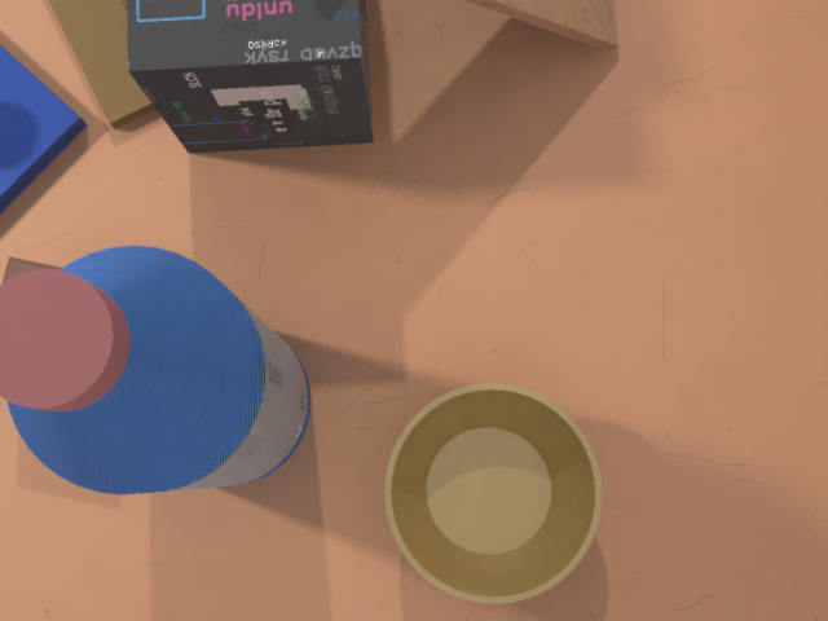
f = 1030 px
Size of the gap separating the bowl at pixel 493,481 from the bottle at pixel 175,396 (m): 0.038
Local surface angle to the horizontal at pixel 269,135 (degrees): 90
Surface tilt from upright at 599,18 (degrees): 48
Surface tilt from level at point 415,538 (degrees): 63
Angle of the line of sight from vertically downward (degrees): 9
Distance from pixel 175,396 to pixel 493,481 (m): 0.194
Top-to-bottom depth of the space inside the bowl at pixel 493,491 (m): 0.026
